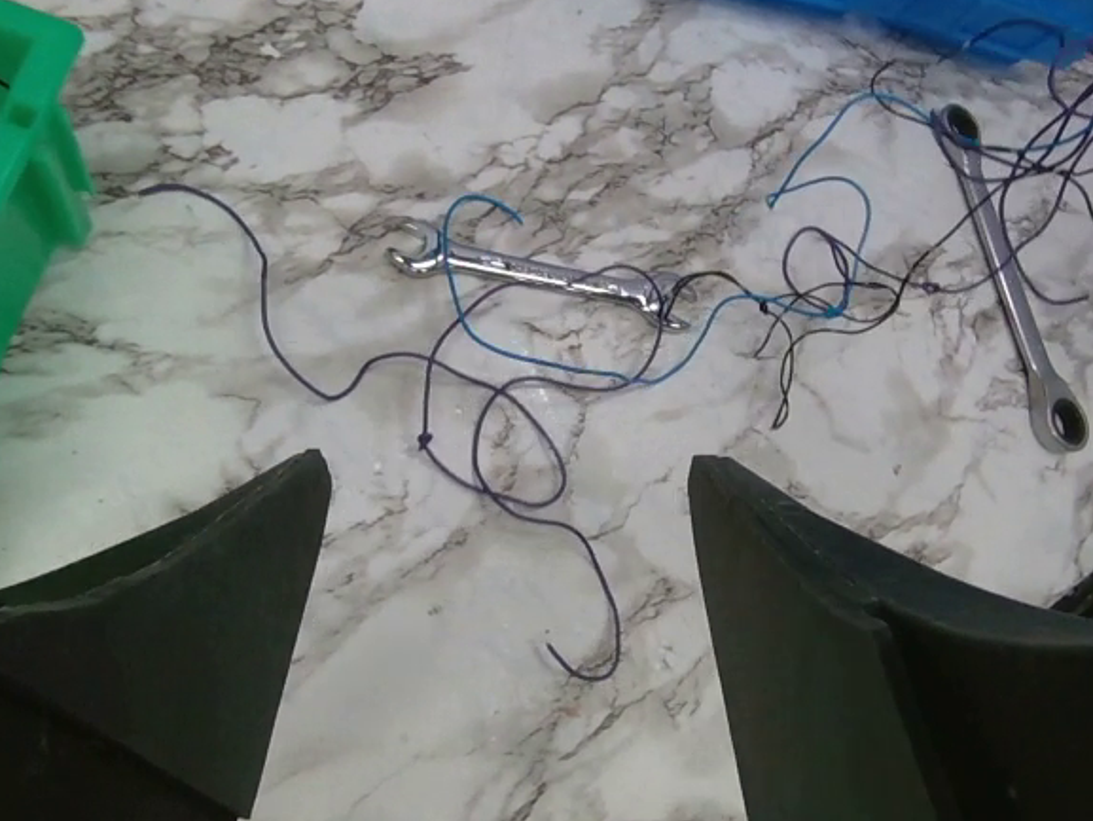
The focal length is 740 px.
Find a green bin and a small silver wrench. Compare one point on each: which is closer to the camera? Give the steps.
Green bin: at (12, 175), depth ≈ 19.9 cm
Small silver wrench: at (1056, 412), depth ≈ 44.9 cm
Comparison: 19.9 < 44.9
Closer to the camera: green bin
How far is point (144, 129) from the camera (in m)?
0.294
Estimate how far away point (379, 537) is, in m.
0.286
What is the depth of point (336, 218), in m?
0.314
